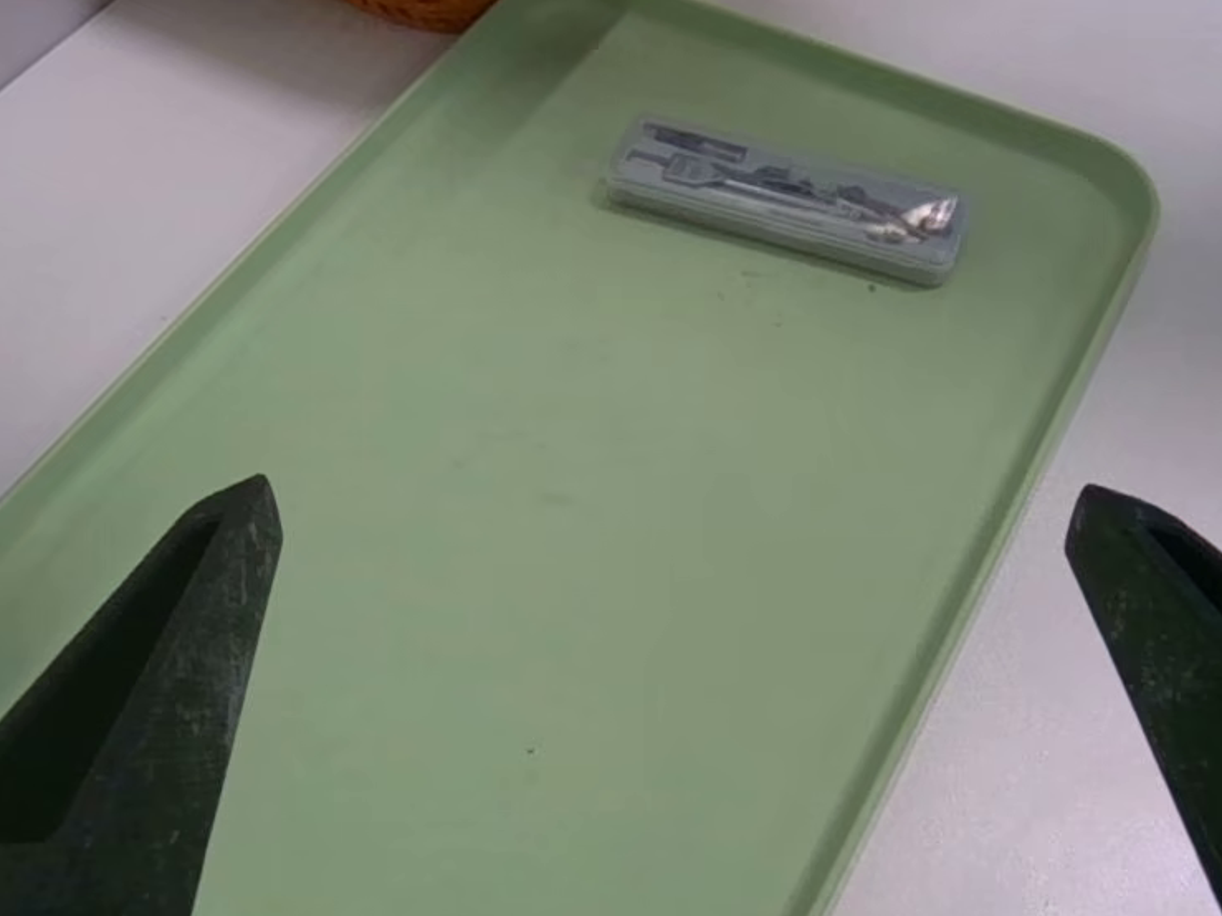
Q: Which of the green tray at (x=645, y=450) or the long grey packet at (x=867, y=219) would be the wrong answer to 'which is bigger in real life?'
A: the long grey packet
Q: In a smallest-to-largest lineup, would putting the long grey packet at (x=867, y=219) after the green tray at (x=645, y=450) be a mistake?
A: yes
Q: Which side of centre, left or right, is the only one the long grey packet at (x=867, y=219) is absent from?
A: left
